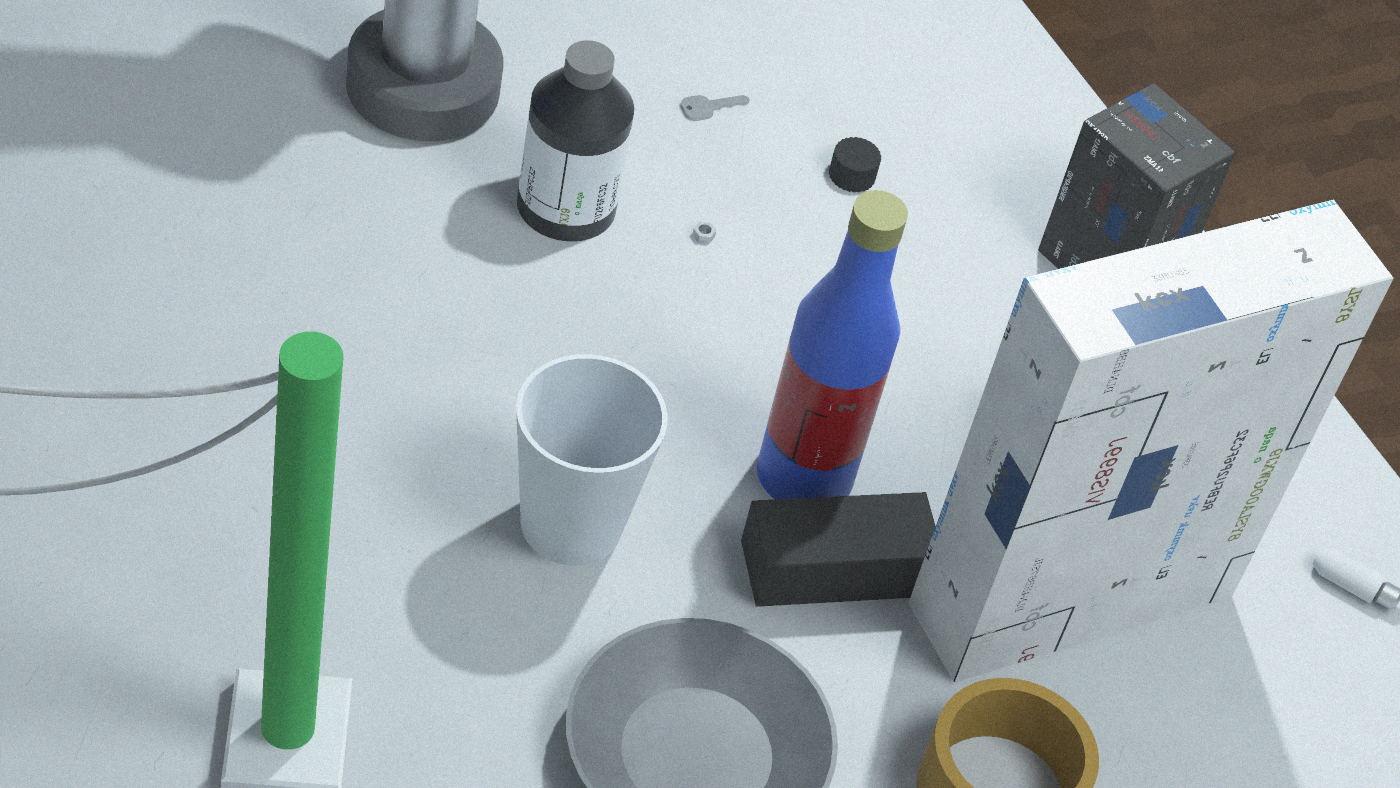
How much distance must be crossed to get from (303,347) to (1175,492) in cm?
52.2

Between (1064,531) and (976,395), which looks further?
(976,395)

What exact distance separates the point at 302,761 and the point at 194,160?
0.462 meters

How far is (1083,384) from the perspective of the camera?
1.383 meters

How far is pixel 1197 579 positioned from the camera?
1.614 meters

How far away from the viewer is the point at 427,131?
5.856 feet

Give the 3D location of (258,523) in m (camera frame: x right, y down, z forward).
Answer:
(-0.254, 0.074, 1.582)

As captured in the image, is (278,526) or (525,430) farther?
(525,430)

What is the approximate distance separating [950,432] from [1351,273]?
0.339m

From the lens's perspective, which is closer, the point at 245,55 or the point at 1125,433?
the point at 1125,433

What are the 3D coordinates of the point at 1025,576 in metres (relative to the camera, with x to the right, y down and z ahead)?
(0.179, 0.101, 1.517)

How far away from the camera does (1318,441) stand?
1745mm

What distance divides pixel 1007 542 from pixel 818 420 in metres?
0.155

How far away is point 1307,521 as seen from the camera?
1.700 m

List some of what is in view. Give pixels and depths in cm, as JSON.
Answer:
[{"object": "cap", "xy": [855, 164], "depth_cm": 181.3}, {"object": "box", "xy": [1135, 180], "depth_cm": 171.0}]

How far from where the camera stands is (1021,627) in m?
1.564

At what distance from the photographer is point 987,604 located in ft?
4.999

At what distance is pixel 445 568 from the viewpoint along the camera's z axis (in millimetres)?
1581
